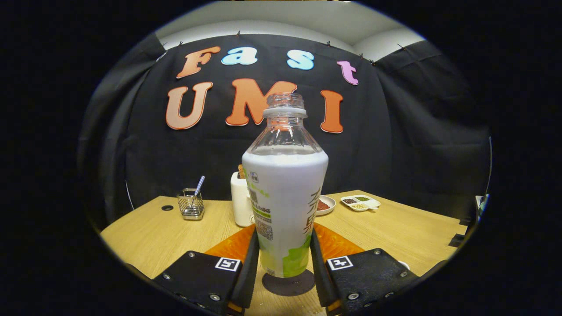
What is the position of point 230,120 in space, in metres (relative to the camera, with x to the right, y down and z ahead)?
(-0.243, -0.225, 0.589)

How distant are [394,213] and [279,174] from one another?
1.759 feet

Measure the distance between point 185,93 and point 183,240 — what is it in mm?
753

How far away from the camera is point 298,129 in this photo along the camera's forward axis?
0.093 m

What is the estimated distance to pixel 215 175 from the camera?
0.602 m

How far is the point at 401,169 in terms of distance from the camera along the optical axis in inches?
35.88

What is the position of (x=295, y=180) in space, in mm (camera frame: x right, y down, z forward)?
(6, 11, 80)

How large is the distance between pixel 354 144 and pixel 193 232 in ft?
3.010

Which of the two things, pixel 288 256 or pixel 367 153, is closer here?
pixel 288 256

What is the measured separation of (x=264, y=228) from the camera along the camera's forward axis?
0.320 feet

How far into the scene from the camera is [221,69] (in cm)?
56.4

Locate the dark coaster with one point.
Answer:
(288, 283)

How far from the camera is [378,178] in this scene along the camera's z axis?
0.897 metres

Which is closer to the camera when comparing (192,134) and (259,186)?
(259,186)

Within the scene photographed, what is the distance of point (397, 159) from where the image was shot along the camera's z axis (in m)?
0.937

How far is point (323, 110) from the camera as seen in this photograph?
2.368 ft

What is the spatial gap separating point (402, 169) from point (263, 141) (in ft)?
4.202

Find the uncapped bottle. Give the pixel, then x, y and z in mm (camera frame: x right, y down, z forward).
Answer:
(284, 206), at (0, 31, 85)

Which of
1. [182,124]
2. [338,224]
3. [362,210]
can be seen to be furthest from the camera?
[182,124]
